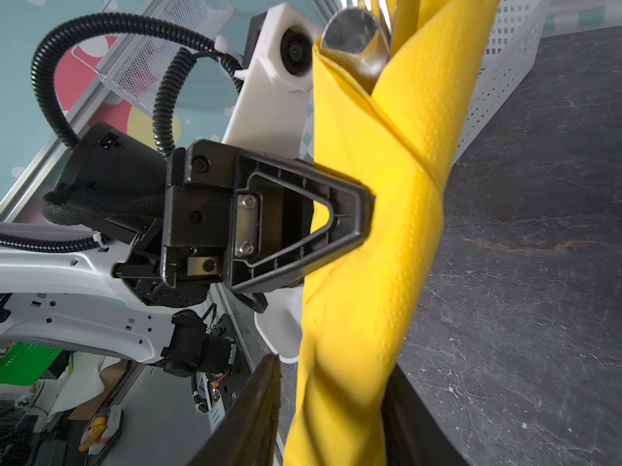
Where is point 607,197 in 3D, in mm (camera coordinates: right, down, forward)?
(311, -34, 253)

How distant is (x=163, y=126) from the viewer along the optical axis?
0.16 m

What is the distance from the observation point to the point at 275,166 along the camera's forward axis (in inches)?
4.31

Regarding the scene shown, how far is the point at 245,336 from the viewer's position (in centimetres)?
55.5

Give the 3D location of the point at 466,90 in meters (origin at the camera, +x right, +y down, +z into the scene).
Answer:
(0.040, -0.035, 0.064)

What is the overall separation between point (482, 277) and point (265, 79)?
1.011 feet

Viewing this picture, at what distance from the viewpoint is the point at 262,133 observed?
0.15 metres

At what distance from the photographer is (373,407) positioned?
7.3 centimetres

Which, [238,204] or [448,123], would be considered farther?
[238,204]

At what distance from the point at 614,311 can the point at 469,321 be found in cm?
11.9

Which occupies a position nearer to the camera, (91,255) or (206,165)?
(206,165)

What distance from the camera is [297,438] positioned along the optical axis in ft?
0.30

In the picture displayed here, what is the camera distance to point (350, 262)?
86 millimetres

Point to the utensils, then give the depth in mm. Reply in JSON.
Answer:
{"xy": [359, 36], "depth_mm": 81}

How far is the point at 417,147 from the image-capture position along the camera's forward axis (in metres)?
0.07

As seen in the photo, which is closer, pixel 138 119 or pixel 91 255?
pixel 91 255

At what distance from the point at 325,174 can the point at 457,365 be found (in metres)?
0.29

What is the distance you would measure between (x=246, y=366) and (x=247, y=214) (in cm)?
46.2
